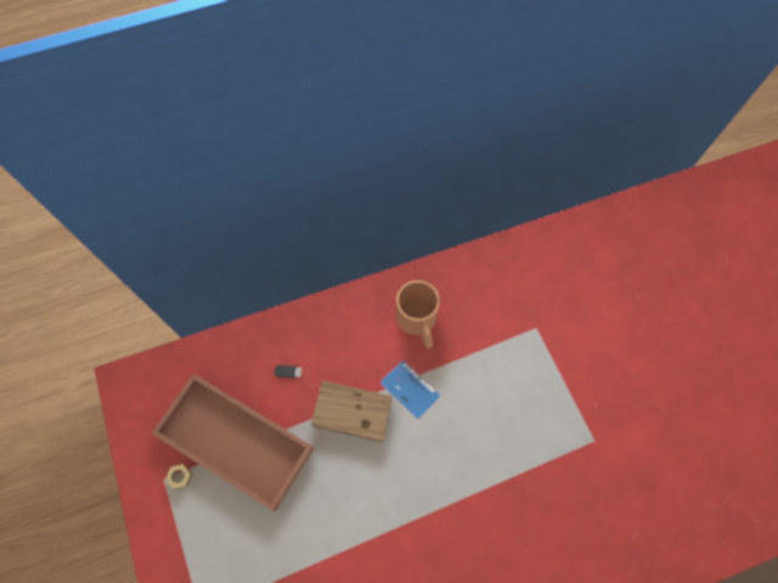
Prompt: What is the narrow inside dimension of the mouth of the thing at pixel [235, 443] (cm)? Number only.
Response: 9

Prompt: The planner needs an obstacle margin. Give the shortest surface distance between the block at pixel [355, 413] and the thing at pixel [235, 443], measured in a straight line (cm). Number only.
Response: 3

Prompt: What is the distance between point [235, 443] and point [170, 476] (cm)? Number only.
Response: 10

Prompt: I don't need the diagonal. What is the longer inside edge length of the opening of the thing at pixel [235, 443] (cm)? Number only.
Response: 21

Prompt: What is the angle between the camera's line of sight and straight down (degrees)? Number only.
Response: 21

